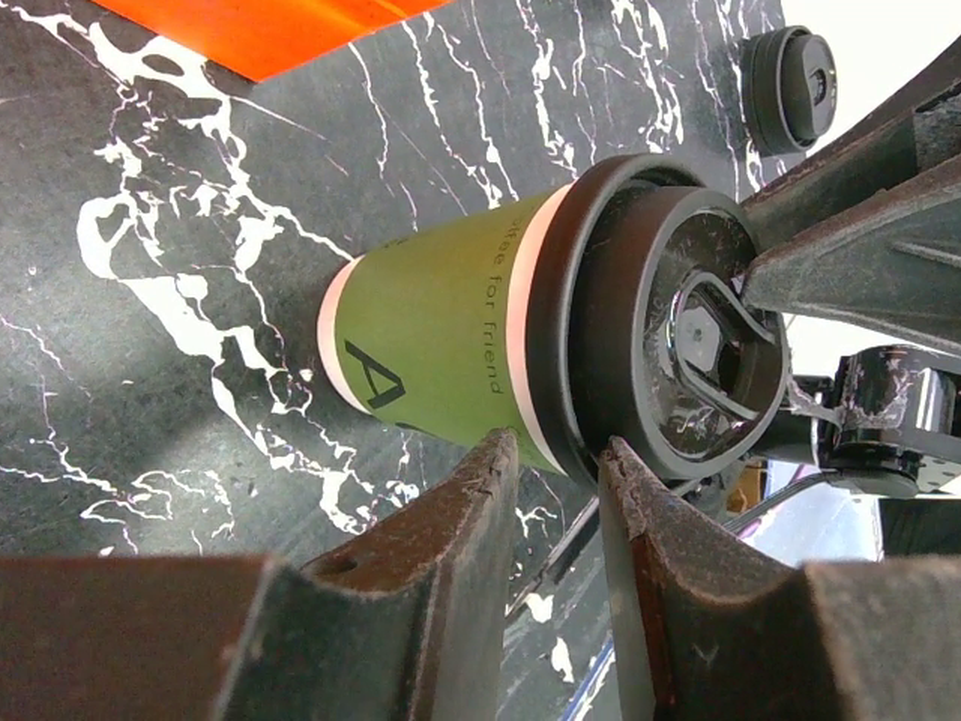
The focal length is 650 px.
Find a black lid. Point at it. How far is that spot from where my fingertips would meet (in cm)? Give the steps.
Where the fingertips would meet: pixel (554, 444), depth: about 14.9 cm
Black lid: pixel (676, 356), depth: about 15.3 cm
Ahead = object depth - fingertip depth = 15.3 - 14.9 = 0.4 cm
Right of the fingertips: about 2.9 cm
Down from the fingertips: about -2.0 cm
Distance = sqrt(ahead^2 + right^2 + down^2) = sqrt(0.4^2 + 2.9^2 + (-2.0)^2) = 3.5 cm
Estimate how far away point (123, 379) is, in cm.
16.9
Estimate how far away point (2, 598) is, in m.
0.032
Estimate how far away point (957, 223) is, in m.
0.150
